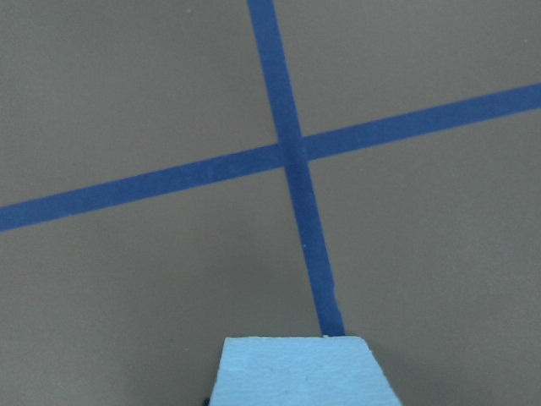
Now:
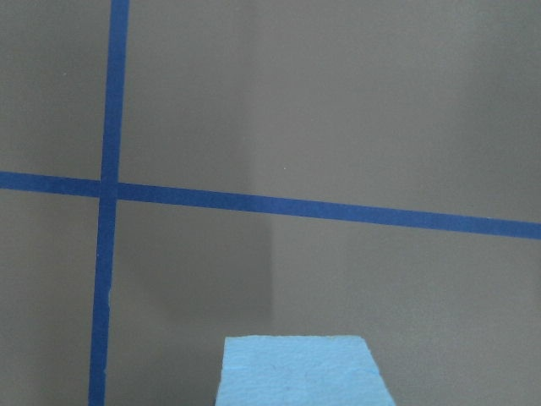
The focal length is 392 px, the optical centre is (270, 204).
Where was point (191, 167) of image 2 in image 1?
[396, 84]
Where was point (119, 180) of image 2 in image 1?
[303, 134]
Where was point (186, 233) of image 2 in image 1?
[414, 177]
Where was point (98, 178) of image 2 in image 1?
[276, 140]
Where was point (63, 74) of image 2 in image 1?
[187, 12]
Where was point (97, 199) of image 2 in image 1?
[282, 169]
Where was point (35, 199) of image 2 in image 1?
[201, 196]
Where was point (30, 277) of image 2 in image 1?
[225, 303]
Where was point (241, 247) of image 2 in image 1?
[494, 173]
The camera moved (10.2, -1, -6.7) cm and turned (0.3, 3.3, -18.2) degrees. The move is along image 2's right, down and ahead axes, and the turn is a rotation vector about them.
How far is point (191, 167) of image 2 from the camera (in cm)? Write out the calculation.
In image 1: (396, 84)
Lens distortion: small
Without the rotation = (396, 84) rotated by (-0.3, -3.3, 18.2) degrees = (402, 129)
Parallax in x = 402 - 191 = 211 px
Pixels from centre = 402 - 270 = 132 px
Depth = (focal length * move right - pixels from centre * move ahead) / parallax = (392 * 10.2 - 132 * (-6.7)) / 211 = (3998.4 - (-884.4)) / 211 = 4882.8 / 211 = 23.1 cm
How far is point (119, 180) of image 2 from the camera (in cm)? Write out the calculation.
In image 1: (303, 134)
Lens distortion: small
Without the rotation = (303, 134) rotated by (-0.3, -3.3, 18.2) degrees = (300, 147)
Parallax in x = 300 - 119 = 181 px
Pixels from centre = 300 - 270 = 30 px
Depth = (focal length * move right - pixels from centre * move ahead) / parallax = (392 * 10.2 - 30 * (-6.7)) / 181 = (3998.4 - (-201)) / 181 = 4199.4 / 181 = 23.2 cm
